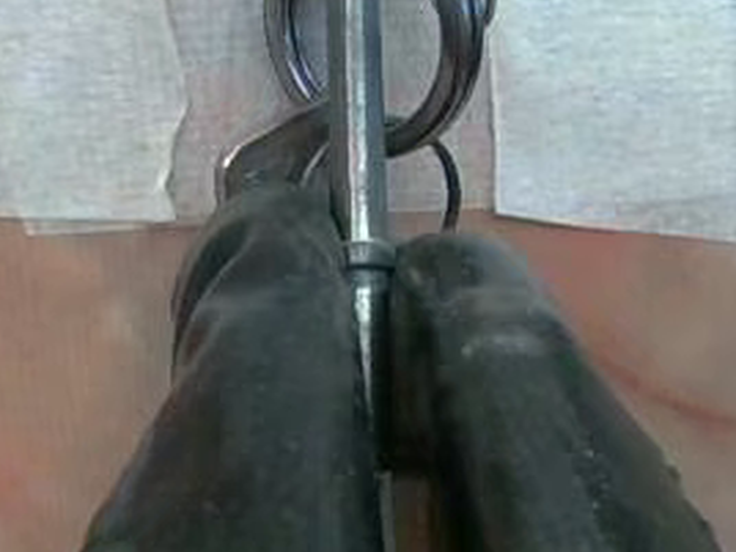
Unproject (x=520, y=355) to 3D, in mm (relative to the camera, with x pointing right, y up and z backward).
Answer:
(10, -5, -73)

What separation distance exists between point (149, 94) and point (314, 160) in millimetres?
21

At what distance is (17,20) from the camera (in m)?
0.120

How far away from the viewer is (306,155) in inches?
4.71

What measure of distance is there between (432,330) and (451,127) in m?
0.047

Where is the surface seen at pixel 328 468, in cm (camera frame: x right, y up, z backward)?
(-0.2, -1.1, -6.4)

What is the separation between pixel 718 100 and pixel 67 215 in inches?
2.99

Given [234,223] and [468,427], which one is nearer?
[468,427]

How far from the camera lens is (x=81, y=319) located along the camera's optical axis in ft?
0.440

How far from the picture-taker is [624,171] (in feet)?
0.426

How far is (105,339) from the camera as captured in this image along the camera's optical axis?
0.444ft

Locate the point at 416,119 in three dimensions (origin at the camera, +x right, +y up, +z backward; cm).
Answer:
(0.5, 1.6, -11.7)

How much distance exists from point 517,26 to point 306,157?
1.08 inches

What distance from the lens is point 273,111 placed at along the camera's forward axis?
0.412 feet

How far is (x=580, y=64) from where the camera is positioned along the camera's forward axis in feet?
0.414

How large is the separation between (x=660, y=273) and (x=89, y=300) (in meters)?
0.069

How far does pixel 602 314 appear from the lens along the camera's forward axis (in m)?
0.135

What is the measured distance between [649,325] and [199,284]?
0.056 m

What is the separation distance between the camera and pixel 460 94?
116 mm
